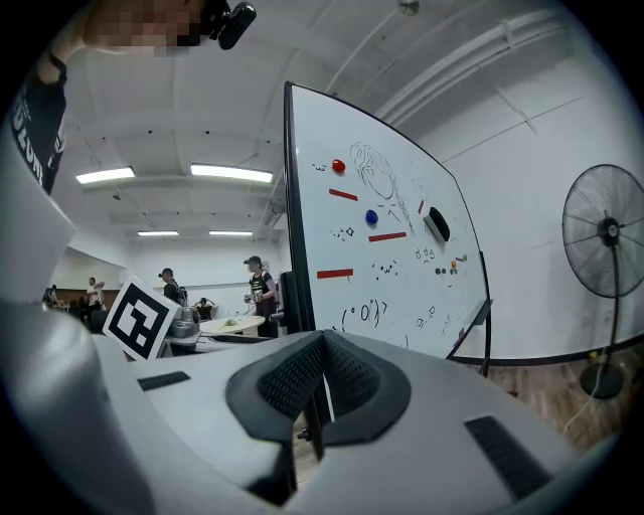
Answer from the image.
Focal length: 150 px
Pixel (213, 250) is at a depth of 474 cm.
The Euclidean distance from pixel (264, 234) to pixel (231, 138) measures 355 cm.
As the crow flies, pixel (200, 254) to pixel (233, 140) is 413 cm.
